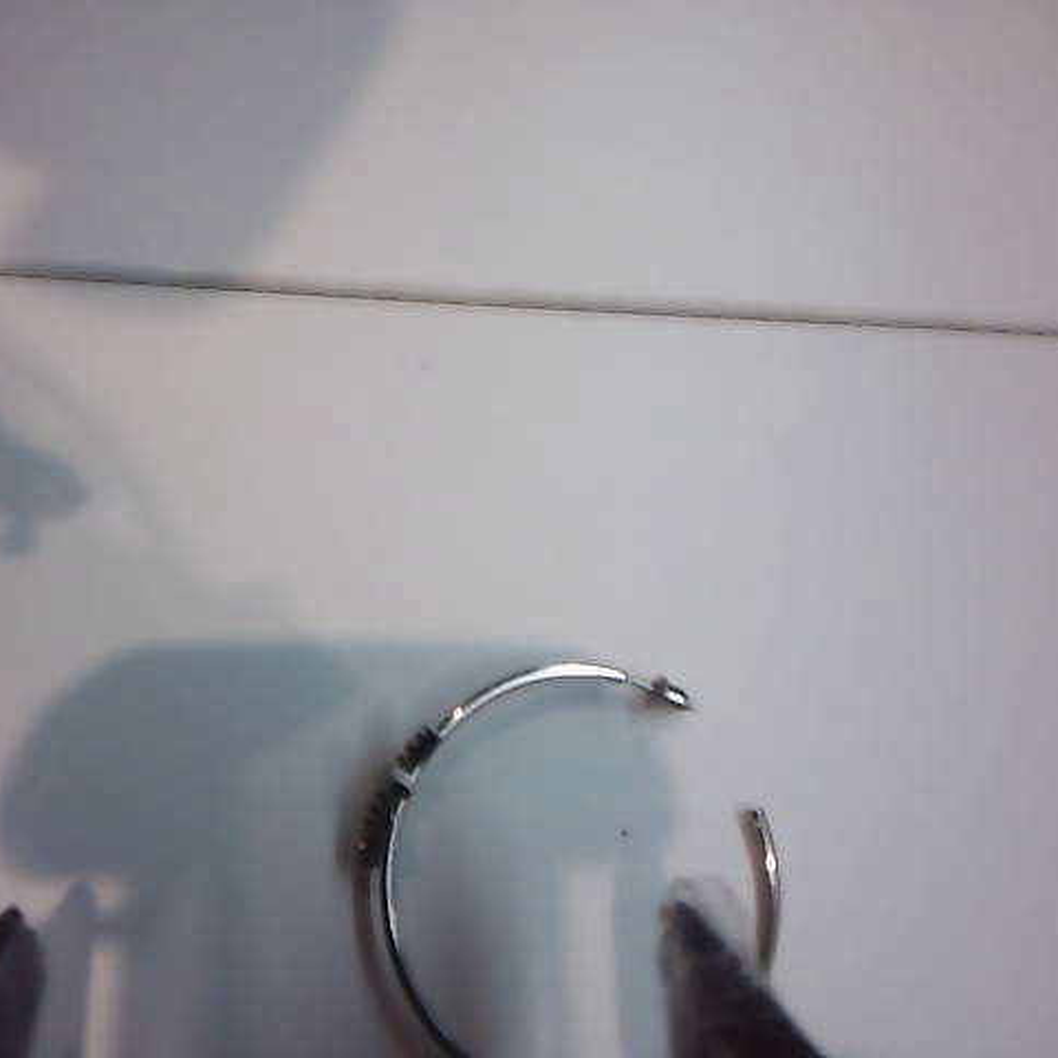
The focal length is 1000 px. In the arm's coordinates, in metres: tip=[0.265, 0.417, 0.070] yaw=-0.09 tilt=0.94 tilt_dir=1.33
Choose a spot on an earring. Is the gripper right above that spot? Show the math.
Earring: pixel (494, 847)
Where the gripper would land: (329, 916)
Offset right in the image ≈ 0.020 m
Offset up in the image ≈ 0.009 m
Image right, in the arm's axes = (cos(yaw), sin(yaw)) = (cos(-0.09), sin(-0.09)) = (0.996, -0.090)
Image up, in the arm's axes = (-sin(yaw), cos(yaw)) = (0.090, 0.996)
Move = offset right * image right + offset up * image up = 0.020 * (0.996, -0.090) + 0.009 * (0.090, 0.996) = (0.021, 0.007) m
Goal = tip + move = (0.265, 0.417) + (0.021, 0.007) = (0.286, 0.424) m
Distance to move = sqrt(0.021^2 + 0.007^2) = 0.022 m
Lined up (within 0.02 m)? 0.022 >= 0.02, so no
